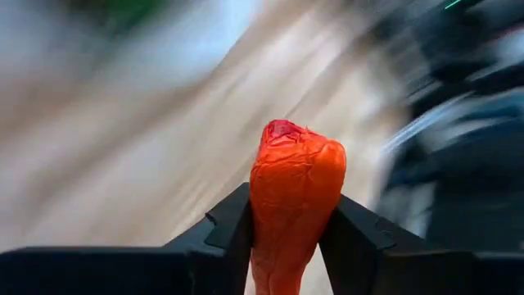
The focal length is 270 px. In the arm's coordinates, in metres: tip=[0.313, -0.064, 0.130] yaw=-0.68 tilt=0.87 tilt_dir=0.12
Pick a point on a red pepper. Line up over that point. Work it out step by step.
Red pepper: at (293, 204)
Spot straight below the gripper: (161, 204)
Gap right in the image ~ -0.020 m, ignoring height (the point only appears right of the landing spot because of the viewpoint)
Gap up in the image ~ -0.004 m
Image right, in the arm's axes = (cos(yaw), sin(yaw)) = (cos(-0.68), sin(-0.68)) = (0.778, -0.629)
Image up, in the arm's axes = (-sin(yaw), cos(yaw)) = (0.629, 0.778)
Move = gap right * image right + gap up * image up = -0.020 * (0.778, -0.629) + (-0.004) * (0.629, 0.778) = (-0.018, 0.009) m
Goal = tip + move = (0.313, -0.064) + (-0.018, 0.009) = (0.295, -0.055) m
Length of the move = sqrt((-0.018)**2 + 0.009**2) = 0.02012 m
Lined up already (within 0.02 m)? 0.02012 >= 0.02, so no
